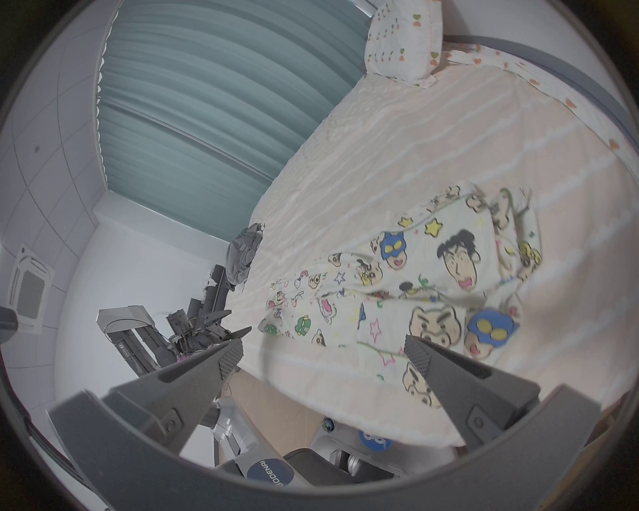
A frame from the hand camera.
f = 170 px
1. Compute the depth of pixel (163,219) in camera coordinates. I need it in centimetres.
Roughly 215 cm.
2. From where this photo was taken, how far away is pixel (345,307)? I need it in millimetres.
The camera is 279 mm from pixel (345,307).
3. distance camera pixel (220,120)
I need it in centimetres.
Maybe 116 cm.
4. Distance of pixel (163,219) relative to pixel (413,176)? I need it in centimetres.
Just about 330 cm.
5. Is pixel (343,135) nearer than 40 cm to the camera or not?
No
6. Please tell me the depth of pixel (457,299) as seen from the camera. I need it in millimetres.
Roughly 134 mm from the viewpoint.
